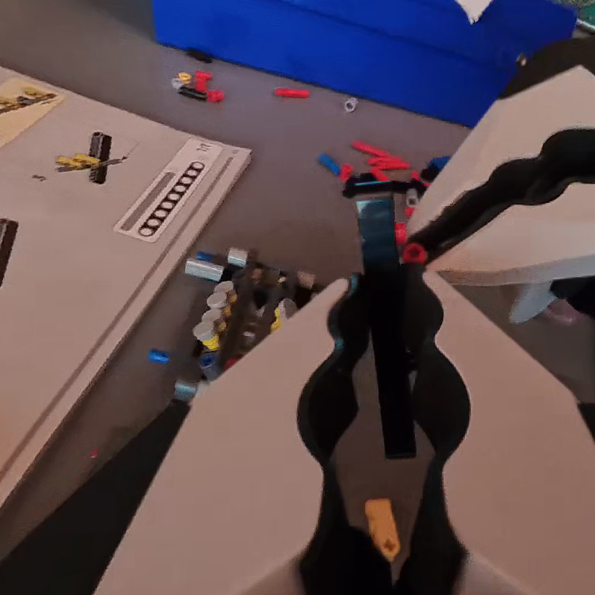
Q1. At what distance from the camera does the table @ (76, 24) appear?
A. 453mm
B. 226mm
C. 909mm
A1. A

Q2. At what distance from the camera does the thin black beam @ (388, 334) appear?
A. 140mm
B. 287mm
A2. A

Q3. At what distance from the camera does the blue bin @ (293, 0) appear?
A. 623mm
B. 417mm
A3. B

Q4. At what distance from the camera does the spot at pixel (354, 7) appear?
A. 854mm
B. 413mm
A4. B

Q5. At what distance from the camera does the spot at pixel (593, 101) appear?
A. 303mm
B. 184mm
A5. B

Q6. At what distance from the camera does the spot at pixel (531, 139) appear?
A. 285mm
B. 167mm
C. 823mm
D. 484mm
A6. B

Q7. From the camera, how far is the spot at pixel (190, 223)?
A. 677mm
B. 321mm
C. 152mm
A7. B

